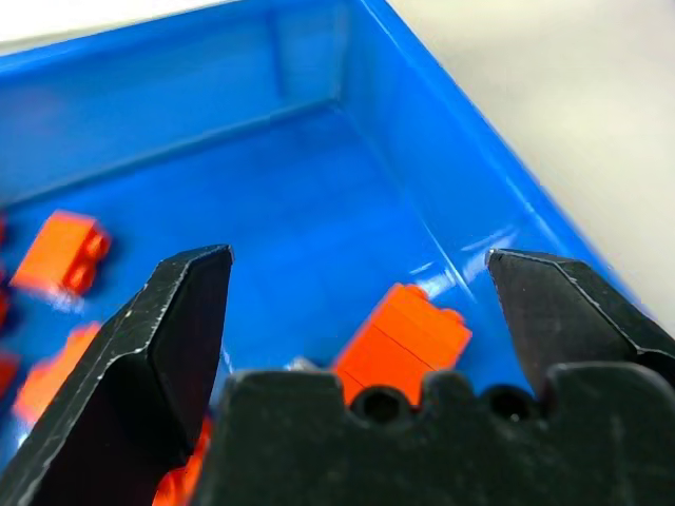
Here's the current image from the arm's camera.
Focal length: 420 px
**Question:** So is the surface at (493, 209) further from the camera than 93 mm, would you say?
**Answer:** Yes.

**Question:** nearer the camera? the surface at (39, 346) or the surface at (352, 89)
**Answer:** The surface at (39, 346).

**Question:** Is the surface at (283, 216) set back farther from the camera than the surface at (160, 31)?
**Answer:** Yes.

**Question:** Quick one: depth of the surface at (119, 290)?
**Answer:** I'd estimate 168 mm.

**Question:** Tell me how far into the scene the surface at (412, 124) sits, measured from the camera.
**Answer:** 175 mm from the camera.

